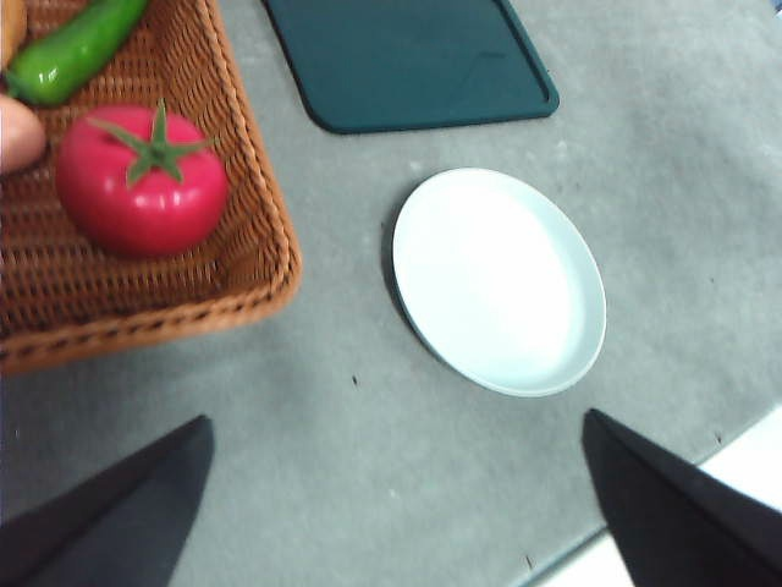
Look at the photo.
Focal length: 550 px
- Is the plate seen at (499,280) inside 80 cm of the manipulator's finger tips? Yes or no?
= yes
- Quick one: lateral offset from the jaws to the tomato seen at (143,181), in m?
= left 0.127
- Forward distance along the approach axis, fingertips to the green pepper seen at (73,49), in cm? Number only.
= 25.2
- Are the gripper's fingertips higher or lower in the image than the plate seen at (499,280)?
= lower
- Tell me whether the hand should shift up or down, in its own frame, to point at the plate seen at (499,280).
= down
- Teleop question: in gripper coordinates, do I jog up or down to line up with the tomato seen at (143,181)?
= up
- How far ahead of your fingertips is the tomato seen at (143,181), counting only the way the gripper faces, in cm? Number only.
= 17.0
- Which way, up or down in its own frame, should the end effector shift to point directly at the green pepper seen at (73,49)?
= up
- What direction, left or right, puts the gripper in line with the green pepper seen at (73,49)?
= left
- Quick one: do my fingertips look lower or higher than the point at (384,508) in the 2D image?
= higher
